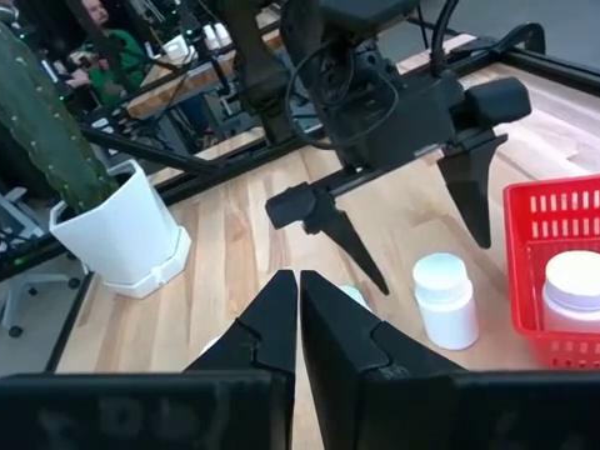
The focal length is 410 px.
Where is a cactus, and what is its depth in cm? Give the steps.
Location: (11, 80)
Endpoints: (3, 123), (54, 87)
Span in pixels = sqrt((54 - 3)**2 + (123 - 87)**2) = 62 px
Actual span ~ 6.6 cm
Distance from the camera = focal length * actual span / span in pixels = 410 * 6.6 / 62 = 43.6 cm
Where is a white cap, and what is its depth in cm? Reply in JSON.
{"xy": [584, 274], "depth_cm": 23.7}
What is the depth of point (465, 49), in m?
0.69
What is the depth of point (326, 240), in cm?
47.9
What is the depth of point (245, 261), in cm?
51.1
